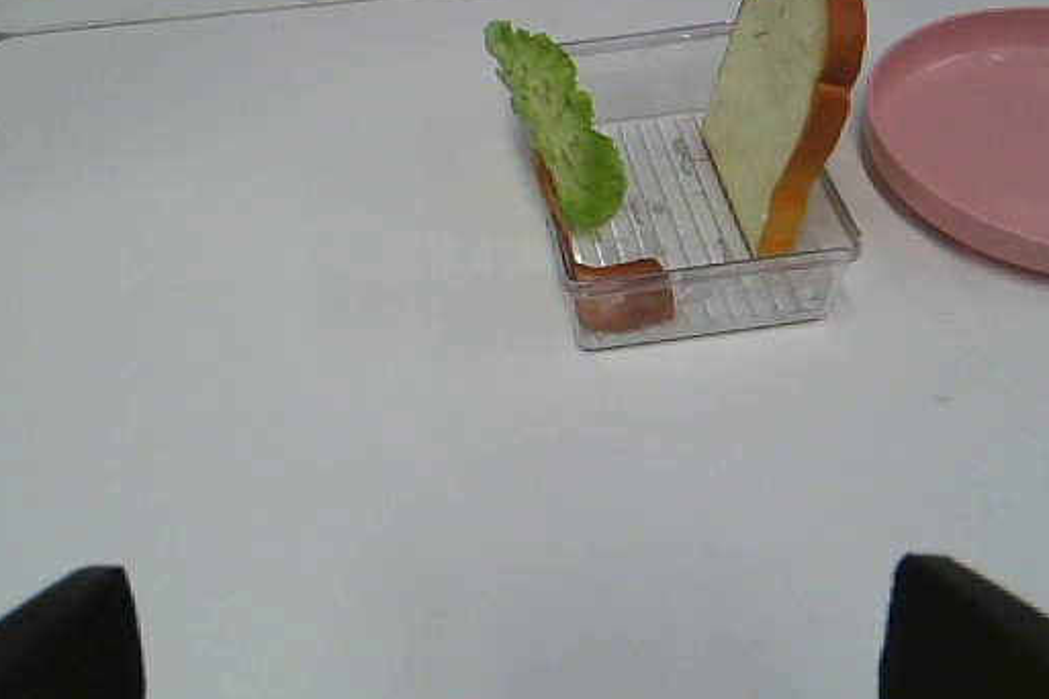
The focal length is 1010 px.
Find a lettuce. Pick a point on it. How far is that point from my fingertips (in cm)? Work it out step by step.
Where the fingertips would meet: pixel (508, 631), depth ≈ 12.1 cm
Lettuce: pixel (583, 160), depth ≈ 50.1 cm
Forward = object depth − fingertip depth = 50.1 − 12.1 = 38.0 cm
Right of the fingertips ≈ 3.7 cm
Down from the fingertips ≈ -13.4 cm
Straight-line distance = √(forward² + right² + down²) = √(38.0² + 3.7² + (-13.4)²) = 40.5 cm
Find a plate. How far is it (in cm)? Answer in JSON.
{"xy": [1015, 125], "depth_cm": 56.2}
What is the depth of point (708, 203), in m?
0.54
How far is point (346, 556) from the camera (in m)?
0.41
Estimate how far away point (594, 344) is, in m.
0.47
